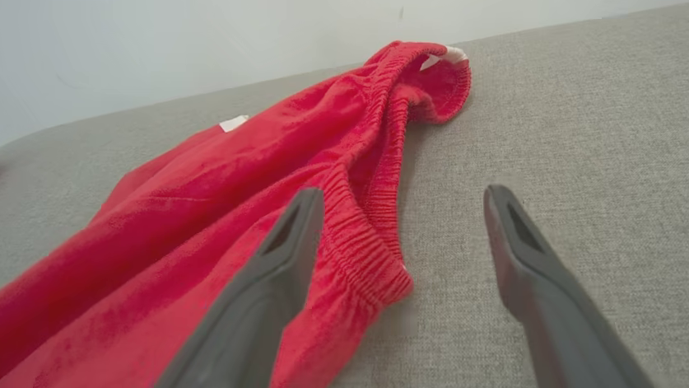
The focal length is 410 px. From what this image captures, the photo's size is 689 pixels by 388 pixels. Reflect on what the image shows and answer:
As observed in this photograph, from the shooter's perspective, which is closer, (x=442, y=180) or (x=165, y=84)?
(x=442, y=180)

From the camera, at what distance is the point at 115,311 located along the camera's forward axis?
18.4 cm

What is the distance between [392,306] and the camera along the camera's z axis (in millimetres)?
163

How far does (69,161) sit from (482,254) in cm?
38.5

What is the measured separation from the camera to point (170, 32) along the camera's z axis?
2.112 feet

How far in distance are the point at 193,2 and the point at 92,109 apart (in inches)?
12.16

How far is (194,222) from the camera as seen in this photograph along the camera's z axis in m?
0.207

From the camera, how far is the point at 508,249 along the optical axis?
0.274 ft

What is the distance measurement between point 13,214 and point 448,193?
33.4 centimetres

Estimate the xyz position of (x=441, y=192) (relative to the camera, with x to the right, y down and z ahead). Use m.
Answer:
(0.049, -0.001, 0.199)

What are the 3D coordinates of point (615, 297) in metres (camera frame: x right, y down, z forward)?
(0.097, 0.038, 0.131)

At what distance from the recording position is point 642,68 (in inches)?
8.91

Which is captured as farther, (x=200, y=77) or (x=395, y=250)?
(x=200, y=77)

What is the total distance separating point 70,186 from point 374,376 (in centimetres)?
30.6

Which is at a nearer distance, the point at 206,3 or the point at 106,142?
the point at 106,142

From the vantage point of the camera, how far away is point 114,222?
197 millimetres

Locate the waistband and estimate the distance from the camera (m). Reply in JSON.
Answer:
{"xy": [369, 249], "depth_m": 0.152}

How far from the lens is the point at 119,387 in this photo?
160mm
